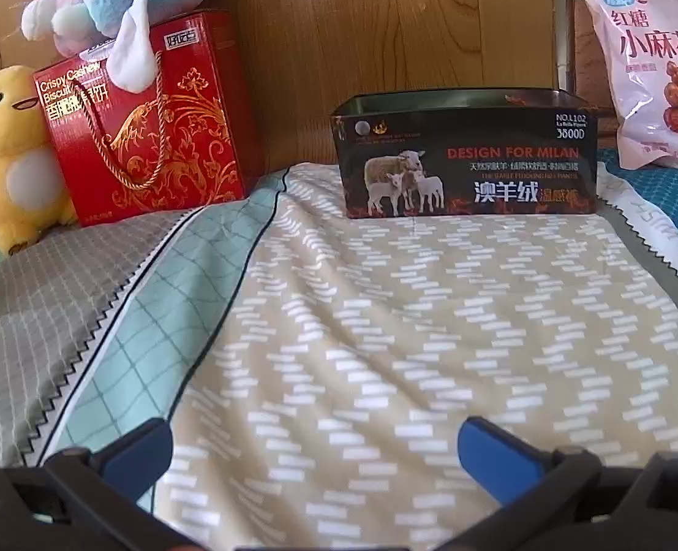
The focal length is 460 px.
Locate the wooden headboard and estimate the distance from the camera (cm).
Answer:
(372, 5), 43.5 cm

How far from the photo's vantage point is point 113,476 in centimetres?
9.2

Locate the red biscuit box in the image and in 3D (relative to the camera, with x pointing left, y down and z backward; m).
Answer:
(151,118), at (0.185, -0.161, -0.412)

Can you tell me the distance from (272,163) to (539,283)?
0.371m

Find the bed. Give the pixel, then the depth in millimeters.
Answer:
(372, 323), 246 millimeters

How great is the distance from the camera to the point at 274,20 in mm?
452

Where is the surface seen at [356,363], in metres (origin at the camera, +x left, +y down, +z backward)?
(-0.008, 0.042, -0.214)

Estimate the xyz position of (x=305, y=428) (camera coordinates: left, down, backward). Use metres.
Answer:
(0.014, 0.067, -0.191)

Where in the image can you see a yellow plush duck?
(4, 158)

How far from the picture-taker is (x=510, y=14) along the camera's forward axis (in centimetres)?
42.3

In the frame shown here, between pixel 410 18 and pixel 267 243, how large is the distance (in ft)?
1.008

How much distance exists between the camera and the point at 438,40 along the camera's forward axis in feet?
1.490

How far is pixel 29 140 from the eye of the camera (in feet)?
1.341

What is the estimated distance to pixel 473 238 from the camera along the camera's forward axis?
30.8 cm

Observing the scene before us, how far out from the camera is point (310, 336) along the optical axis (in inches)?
9.39

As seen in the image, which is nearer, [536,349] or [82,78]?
[536,349]

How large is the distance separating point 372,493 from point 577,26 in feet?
1.733

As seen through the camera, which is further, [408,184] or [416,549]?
[408,184]

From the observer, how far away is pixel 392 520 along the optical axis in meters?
0.149

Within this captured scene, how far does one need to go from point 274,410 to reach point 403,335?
77mm

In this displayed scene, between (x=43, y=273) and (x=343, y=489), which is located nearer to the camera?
(x=343, y=489)

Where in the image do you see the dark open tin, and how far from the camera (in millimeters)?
(467,155), 320 millimeters
